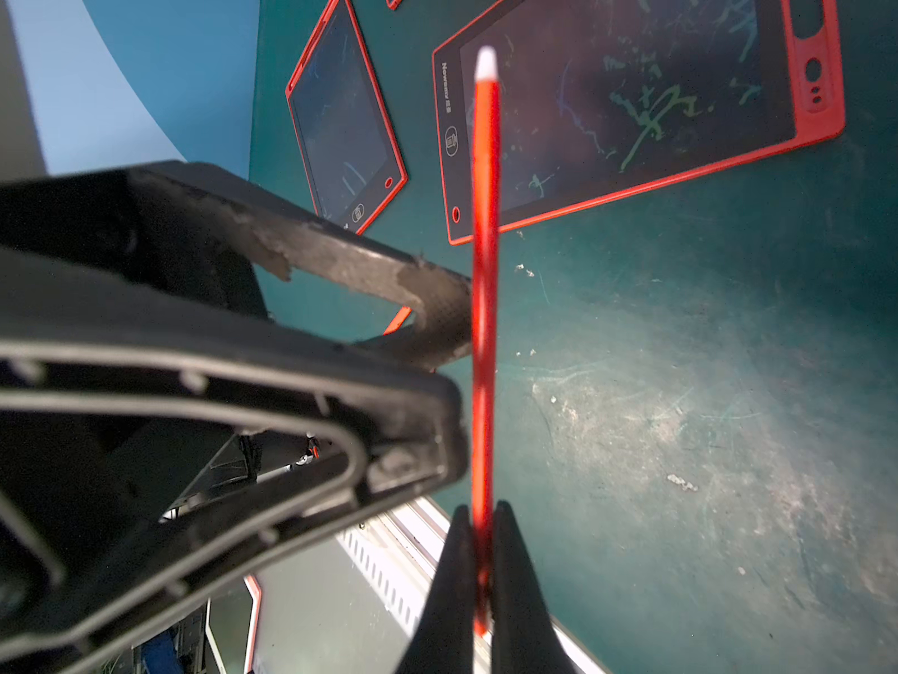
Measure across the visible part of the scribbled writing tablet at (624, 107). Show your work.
Physical size ≈ 23.3 cm
Edge pixels: (437, 126), (842, 87)
Size in the image = √((842 - 437)² + (126 - 87)²) = 407 px
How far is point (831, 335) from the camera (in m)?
0.158
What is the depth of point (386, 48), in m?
0.334
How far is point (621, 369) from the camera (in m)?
0.214
